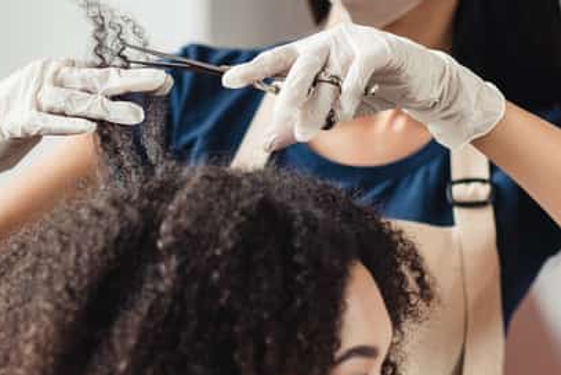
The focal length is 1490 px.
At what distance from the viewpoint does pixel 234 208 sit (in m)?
1.02

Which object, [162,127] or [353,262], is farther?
[162,127]

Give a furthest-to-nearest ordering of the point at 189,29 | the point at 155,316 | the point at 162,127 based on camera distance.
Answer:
the point at 189,29, the point at 162,127, the point at 155,316

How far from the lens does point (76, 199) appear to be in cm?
113

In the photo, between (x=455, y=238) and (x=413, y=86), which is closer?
(x=413, y=86)

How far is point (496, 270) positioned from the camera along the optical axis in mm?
1338

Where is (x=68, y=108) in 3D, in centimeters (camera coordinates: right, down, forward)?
(-15, -6, 108)

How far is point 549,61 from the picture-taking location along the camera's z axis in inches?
51.3

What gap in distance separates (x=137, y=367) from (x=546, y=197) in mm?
376

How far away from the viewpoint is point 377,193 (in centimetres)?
133

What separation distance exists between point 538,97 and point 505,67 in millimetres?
41

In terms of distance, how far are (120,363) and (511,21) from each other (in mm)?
513

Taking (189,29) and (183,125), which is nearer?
(183,125)

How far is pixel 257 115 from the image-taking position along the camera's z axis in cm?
135

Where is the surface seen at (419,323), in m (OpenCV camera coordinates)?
(0.11, 0.11, 1.24)

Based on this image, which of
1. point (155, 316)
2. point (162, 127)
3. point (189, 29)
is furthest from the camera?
point (189, 29)

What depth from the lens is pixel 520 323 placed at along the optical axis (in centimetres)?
271

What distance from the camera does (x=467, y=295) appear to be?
133 centimetres

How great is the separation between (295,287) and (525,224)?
1.30ft

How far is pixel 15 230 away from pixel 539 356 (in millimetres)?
1666

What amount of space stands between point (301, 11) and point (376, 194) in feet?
1.66

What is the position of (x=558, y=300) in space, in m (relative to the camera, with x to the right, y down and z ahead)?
(0.67, 0.27, 3.64)

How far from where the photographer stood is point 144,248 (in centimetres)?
103
